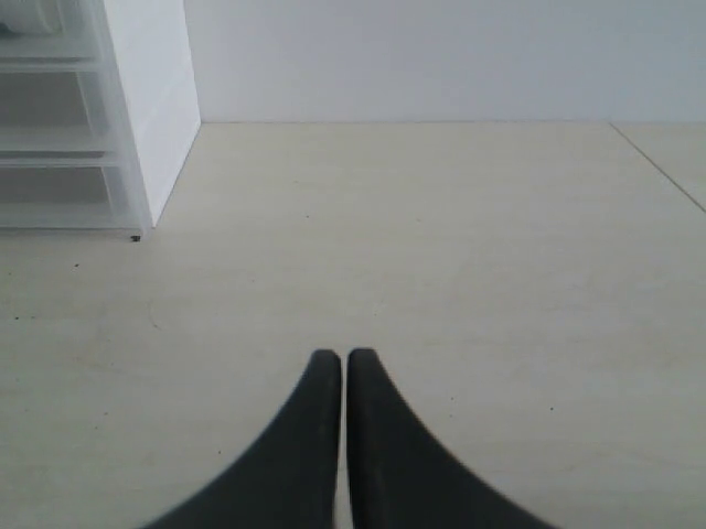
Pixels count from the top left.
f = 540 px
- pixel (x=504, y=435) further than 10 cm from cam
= yep
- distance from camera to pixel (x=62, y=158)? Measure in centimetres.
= 43.2
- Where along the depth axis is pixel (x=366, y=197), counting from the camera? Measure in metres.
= 0.527
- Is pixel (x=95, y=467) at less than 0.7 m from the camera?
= yep
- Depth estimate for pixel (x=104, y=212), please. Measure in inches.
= 18.3
